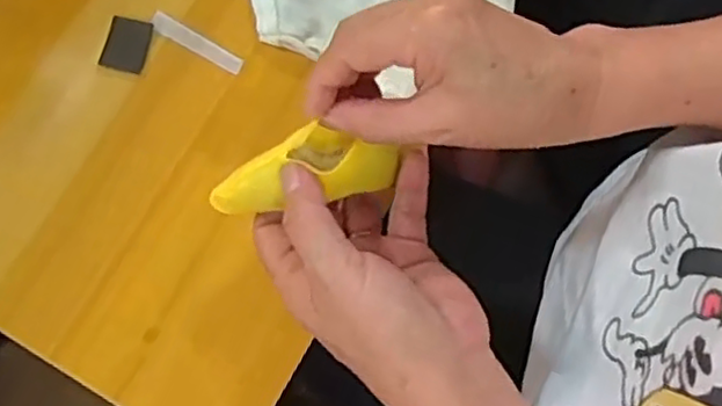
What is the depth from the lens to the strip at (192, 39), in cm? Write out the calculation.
Edges: (151, 18), (242, 68)
Real size parallel to the image plane ≈ 5.9 cm
Apparent size = √((242 - 151)² + (68 - 18)²) = 104 px
Focal length ≈ 740 px
Distance = focal length × real size / apparent size = 740 × 5.9 / 104 = 42.0 cm
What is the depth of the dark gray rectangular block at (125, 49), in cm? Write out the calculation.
Edges: (134, 18), (119, 71)
Real size parallel to the image plane ≈ 3.1 cm
Apparent size = √((134 - 119)² + (71 - 18)²) = 55 px
Distance = focal length × real size / apparent size = 740 × 3.1 / 55 = 41.7 cm
